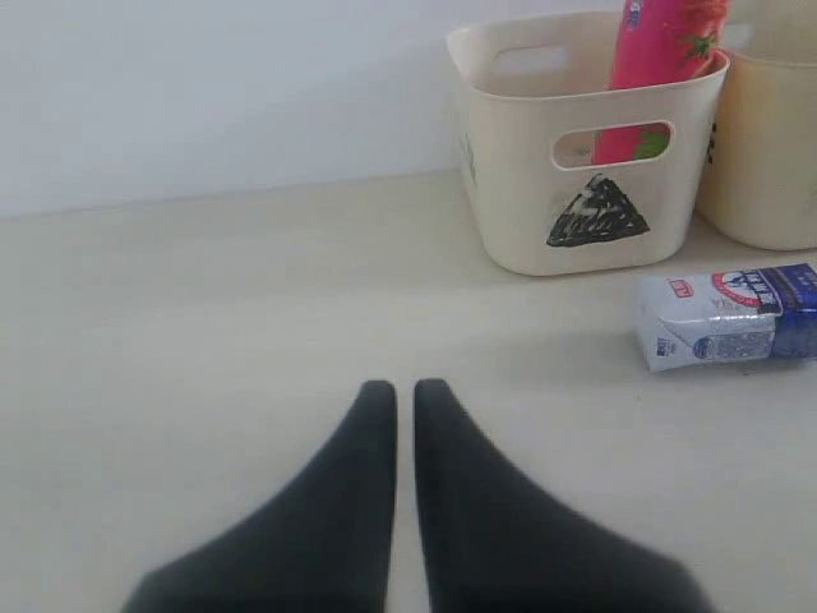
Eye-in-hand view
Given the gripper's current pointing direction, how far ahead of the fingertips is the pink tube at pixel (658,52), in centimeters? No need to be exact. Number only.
34
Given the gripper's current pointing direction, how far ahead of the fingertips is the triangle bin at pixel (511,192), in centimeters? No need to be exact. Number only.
34
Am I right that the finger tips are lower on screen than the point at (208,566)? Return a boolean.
False
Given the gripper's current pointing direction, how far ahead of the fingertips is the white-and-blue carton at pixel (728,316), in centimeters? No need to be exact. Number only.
22
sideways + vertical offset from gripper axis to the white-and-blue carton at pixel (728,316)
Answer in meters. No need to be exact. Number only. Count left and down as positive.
[-0.18, 0.07]
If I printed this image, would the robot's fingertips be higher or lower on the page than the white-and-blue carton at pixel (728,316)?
Lower
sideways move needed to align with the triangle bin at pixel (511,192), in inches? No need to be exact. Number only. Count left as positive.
-3
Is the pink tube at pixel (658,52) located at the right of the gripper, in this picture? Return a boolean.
True
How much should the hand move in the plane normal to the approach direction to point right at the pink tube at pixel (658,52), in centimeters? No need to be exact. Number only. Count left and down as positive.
[-16, -6]
